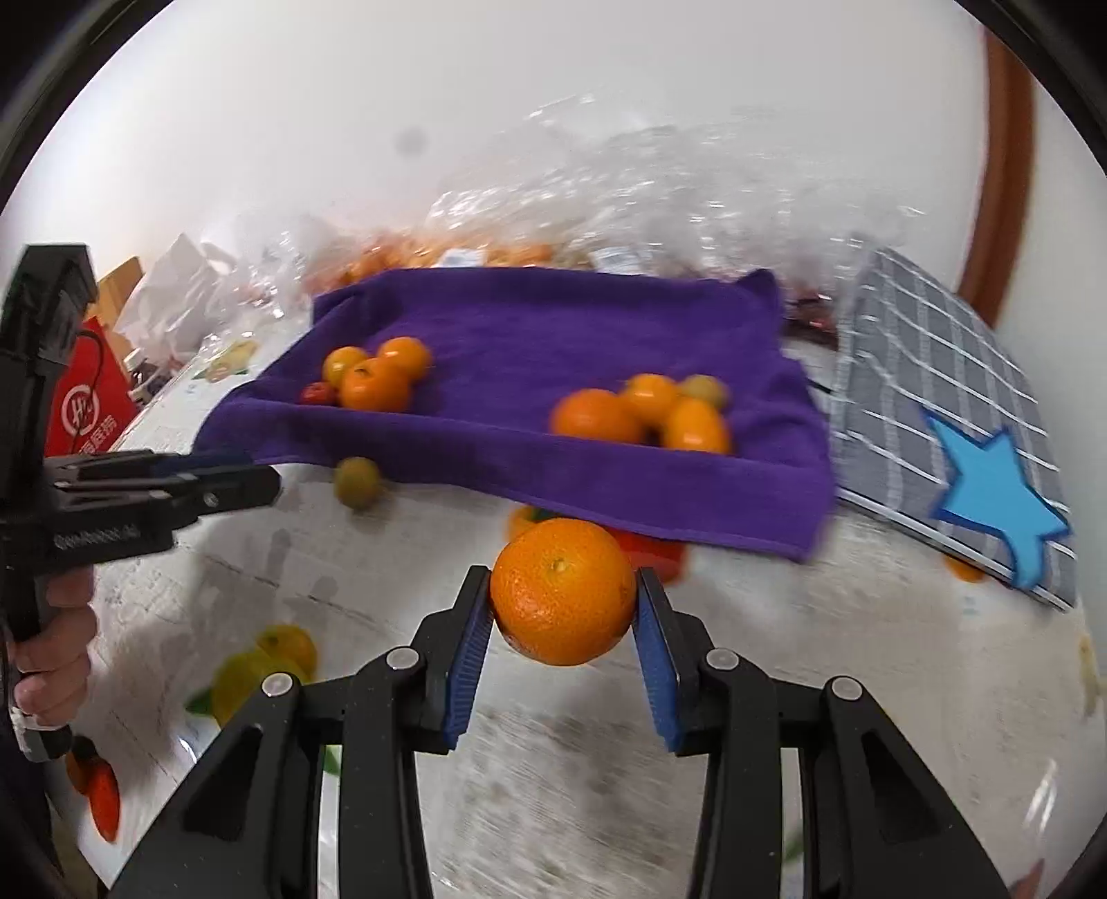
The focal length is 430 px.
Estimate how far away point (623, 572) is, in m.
0.108
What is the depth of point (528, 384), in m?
0.265
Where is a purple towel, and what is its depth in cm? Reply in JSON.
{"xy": [513, 338], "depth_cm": 30.8}
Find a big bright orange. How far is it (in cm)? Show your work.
Pixel: (562, 581)
Edge pixels: (496, 618), (630, 566)
Span in the image = sqrt((630 - 496)^2 + (618 - 566)^2) = 144 px
Physical span: about 3.7 cm
Distance from the camera = focal length * physical span / span in the image = 430 * 3.7 / 144 = 11.0 cm
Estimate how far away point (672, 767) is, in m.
0.118
